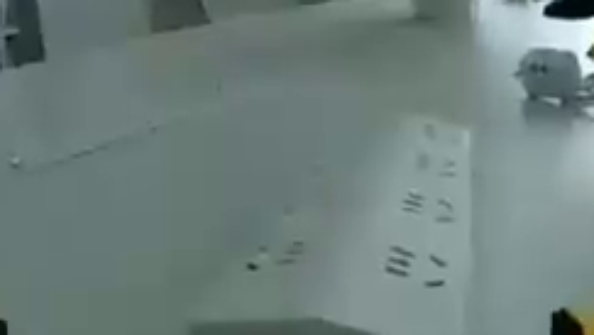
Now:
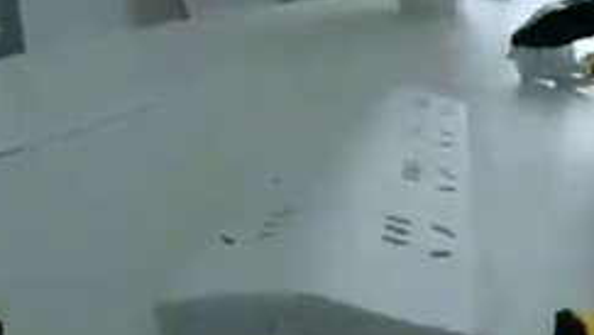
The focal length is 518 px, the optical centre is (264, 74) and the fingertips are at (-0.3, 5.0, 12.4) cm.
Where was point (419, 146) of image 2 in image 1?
[423, 173]
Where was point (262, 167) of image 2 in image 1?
[280, 186]
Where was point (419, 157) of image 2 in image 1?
[422, 185]
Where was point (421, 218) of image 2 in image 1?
[422, 245]
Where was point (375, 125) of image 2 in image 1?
[385, 143]
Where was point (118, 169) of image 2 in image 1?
[145, 188]
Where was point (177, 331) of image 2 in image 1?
out of view
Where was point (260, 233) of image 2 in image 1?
[277, 260]
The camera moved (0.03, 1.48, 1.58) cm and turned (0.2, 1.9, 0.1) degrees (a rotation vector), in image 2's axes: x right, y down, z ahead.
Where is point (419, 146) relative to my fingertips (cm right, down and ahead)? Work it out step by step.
In image 1: (423, 173)
Lens distortion: too large to triangulate
Estimated depth: about 21.7 cm
Right of the camera: about 6.7 cm
Down from the camera: about 3.1 cm
From the fingertips = (right, down, depth) - fingertips = (6.7, 3.1, 21.7) - (-0.3, 5.0, 12.4) = (7.0, -1.9, 9.3) cm
Would the fingertips close on that exact spot? no
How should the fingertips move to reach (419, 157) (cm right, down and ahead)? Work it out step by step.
In image 1: (422, 185)
Lens distortion: small
With the camera's turn undone = (422, 185) rotated by (-0.2, -1.9, -0.1) degrees = (404, 186)
Disparity in y = 186 - 157 = 29 px
Pixels from centre = 186 - 74 = 112 px
Depth = (focal length * move down - pixels from centre * move ahead) / disparity = (518 * 1.48 - 112 * 1.58) / 29 = (766.64 - 176.96) / 29 = 589.68 / 29 = 20.3 cm
Right of the camera: about 6.3 cm
Down from the camera: about 3.4 cm
From the fingertips = (right, down, depth) - fingertips = (6.3, 3.4, 20.3) - (-0.3, 5.0, 12.4) = (6.6, -1.6, 7.9) cm
Would the fingertips close on that exact spot? no
